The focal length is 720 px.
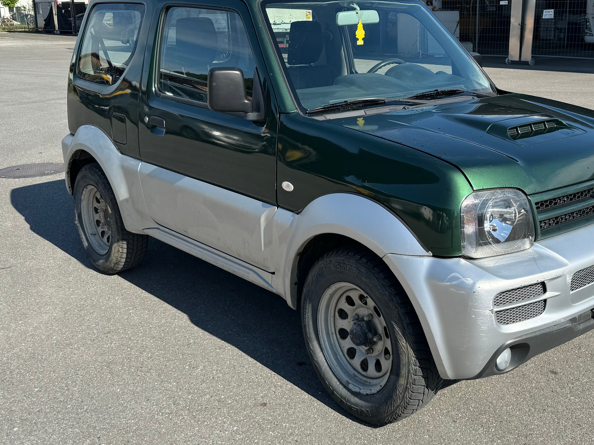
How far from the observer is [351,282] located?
304 cm

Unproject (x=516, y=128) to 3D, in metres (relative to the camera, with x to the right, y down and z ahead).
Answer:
(1.00, -0.43, 3.17)

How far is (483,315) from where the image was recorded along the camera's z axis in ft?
8.62

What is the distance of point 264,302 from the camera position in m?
4.52

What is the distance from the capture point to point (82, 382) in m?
3.70

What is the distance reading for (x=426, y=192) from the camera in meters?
2.72

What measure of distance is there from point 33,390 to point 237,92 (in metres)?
1.73

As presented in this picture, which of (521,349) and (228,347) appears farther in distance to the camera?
(228,347)

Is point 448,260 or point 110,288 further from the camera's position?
point 110,288

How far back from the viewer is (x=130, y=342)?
4.08 meters

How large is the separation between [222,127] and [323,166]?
794 mm

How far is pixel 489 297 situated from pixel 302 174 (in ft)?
3.47

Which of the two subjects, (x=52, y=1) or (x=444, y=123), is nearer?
(x=444, y=123)

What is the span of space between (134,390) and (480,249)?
1836mm

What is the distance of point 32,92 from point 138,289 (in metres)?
12.6

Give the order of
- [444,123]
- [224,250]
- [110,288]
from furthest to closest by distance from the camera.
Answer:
[110,288]
[224,250]
[444,123]

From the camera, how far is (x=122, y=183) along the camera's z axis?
4.59m

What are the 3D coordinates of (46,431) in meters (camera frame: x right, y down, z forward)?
(-1.06, 0.89, 3.29)

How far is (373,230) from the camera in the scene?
113 inches

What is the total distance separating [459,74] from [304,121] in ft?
4.27

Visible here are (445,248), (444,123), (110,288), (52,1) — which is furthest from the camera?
(52,1)

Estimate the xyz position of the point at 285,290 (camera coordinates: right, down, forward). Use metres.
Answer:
(-0.05, 0.32, 3.48)

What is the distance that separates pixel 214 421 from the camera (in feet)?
10.8
